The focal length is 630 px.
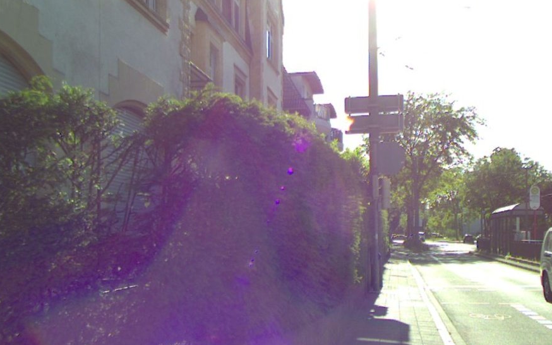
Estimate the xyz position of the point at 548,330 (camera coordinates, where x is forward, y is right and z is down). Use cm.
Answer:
(1015, 444, 249)

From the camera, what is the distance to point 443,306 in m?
13.9

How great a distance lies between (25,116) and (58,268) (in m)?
1.02

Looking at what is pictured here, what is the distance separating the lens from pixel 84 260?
4247mm

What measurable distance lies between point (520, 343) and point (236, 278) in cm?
564

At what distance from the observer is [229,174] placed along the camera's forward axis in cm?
541

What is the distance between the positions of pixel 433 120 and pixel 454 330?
58655 mm

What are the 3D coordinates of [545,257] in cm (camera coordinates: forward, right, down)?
(1573, 673, 206)

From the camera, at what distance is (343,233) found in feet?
24.9

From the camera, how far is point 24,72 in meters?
7.42

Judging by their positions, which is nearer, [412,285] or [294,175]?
[294,175]

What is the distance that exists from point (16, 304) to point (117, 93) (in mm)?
5788

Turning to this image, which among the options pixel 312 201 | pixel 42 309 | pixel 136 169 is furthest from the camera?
pixel 312 201

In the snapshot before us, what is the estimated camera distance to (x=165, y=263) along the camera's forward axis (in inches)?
178

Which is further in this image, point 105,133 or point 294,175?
point 294,175

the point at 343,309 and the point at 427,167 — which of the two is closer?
the point at 343,309

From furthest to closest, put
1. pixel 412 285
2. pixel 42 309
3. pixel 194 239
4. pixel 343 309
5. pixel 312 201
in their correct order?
pixel 412 285, pixel 343 309, pixel 312 201, pixel 194 239, pixel 42 309

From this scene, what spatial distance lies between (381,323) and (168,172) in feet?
21.6

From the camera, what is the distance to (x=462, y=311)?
12804mm

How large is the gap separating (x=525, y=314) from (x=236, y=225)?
9.11 m

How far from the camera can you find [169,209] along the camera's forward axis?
457cm

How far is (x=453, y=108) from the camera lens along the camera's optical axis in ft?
225

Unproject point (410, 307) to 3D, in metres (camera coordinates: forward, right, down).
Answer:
(12.75, 2.76, 2.67)
